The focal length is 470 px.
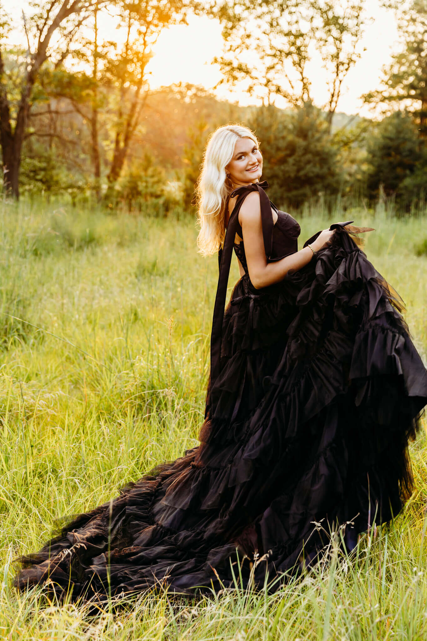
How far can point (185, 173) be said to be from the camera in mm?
12680

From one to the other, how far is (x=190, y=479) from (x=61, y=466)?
0.79 metres

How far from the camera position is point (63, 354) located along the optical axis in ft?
12.9

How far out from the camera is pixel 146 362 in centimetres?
339

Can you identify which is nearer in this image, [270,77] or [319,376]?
[319,376]

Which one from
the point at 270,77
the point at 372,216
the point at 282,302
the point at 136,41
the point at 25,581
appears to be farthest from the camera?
the point at 270,77

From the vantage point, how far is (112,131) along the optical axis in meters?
16.4

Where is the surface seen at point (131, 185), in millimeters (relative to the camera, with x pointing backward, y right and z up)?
(-12961, -2291, 3767)

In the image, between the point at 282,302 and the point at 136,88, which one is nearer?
the point at 282,302

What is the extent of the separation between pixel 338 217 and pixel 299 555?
33.3 feet

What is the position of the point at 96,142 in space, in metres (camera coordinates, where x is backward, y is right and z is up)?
(-15.62, -3.92, 5.97)

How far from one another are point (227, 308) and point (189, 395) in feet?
3.26

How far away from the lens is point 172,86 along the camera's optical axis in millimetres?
16438

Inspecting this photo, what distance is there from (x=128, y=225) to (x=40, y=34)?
464 cm

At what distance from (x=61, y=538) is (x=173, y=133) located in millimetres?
28857

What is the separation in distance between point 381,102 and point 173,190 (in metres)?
14.8

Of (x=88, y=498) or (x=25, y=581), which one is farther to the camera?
(x=88, y=498)

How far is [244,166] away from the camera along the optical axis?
2441 mm

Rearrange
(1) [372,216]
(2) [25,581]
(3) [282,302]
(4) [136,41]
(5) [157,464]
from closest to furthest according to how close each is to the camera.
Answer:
1. (2) [25,581]
2. (3) [282,302]
3. (5) [157,464]
4. (1) [372,216]
5. (4) [136,41]

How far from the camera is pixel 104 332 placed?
3979 millimetres

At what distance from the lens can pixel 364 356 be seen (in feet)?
6.17

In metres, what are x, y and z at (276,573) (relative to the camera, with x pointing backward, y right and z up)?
(-1.86, 0.25, -1.01)

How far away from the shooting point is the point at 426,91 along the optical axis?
62.3 ft
